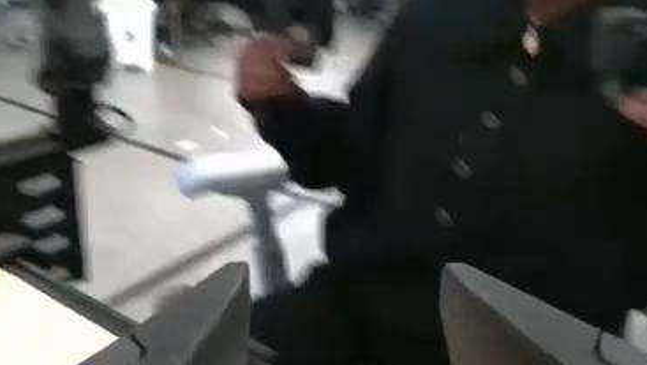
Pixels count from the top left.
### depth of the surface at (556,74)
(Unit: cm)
55.9 cm

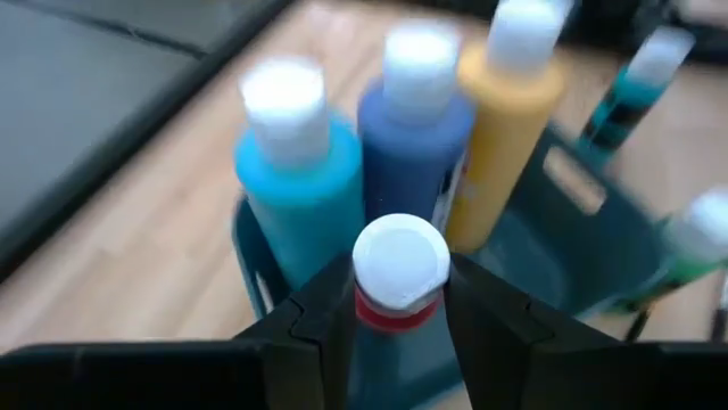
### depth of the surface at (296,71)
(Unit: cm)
12.3 cm

